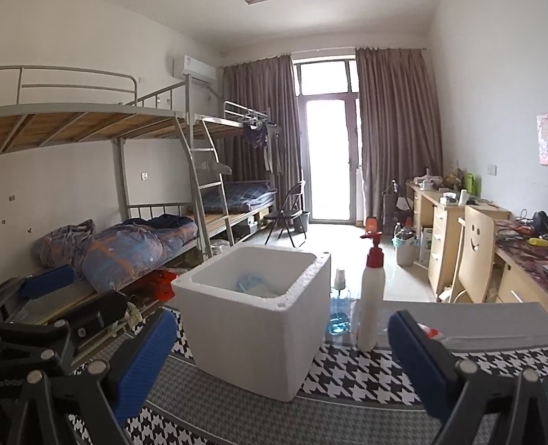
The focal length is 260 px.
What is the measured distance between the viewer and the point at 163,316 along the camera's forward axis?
0.094 metres

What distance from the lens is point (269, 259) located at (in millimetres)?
430

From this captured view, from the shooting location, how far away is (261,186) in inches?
152.24

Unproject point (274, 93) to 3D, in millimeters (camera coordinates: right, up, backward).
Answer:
(-1, 1990, -3675)

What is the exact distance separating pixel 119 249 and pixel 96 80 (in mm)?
1970

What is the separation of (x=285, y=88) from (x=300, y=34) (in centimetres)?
97.1

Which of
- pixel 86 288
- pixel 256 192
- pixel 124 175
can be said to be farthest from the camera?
pixel 256 192

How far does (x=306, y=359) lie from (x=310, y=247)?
2.768 meters

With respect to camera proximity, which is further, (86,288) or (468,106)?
(468,106)

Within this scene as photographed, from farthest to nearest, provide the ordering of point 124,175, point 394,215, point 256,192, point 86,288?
point 256,192, point 394,215, point 124,175, point 86,288

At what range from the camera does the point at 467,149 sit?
6.856 ft

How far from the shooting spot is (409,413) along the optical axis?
0.234 meters

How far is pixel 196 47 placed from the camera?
322.8 cm

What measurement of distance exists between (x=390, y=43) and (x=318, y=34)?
111.0 centimetres

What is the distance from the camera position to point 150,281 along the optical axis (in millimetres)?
1823

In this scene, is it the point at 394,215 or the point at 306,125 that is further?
the point at 306,125

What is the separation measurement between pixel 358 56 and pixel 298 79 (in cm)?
103.3

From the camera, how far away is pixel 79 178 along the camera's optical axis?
6.248 feet

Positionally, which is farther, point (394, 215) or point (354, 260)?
point (394, 215)

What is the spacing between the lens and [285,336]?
0.257 meters

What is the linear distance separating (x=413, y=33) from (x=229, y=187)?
3775 millimetres

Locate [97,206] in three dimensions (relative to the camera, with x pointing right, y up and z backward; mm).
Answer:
(-1717, 176, -2121)

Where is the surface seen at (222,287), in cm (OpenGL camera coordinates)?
(-8.4, -10.4, -40.6)
